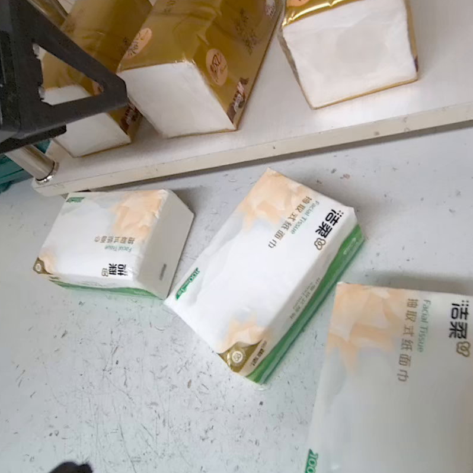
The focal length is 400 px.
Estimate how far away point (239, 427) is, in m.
0.30
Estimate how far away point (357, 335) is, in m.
0.24
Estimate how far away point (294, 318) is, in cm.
29.6
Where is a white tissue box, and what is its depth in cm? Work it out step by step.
Position in the image: (252, 290)
Edges: (210, 347), (321, 194)
Span in pixels = sqrt((321 - 210)**2 + (347 - 194)**2) = 189 px
Real span ~ 13.1 cm
Depth = focal length * real span / span in pixels = 400 * 13.1 / 189 = 27.7 cm
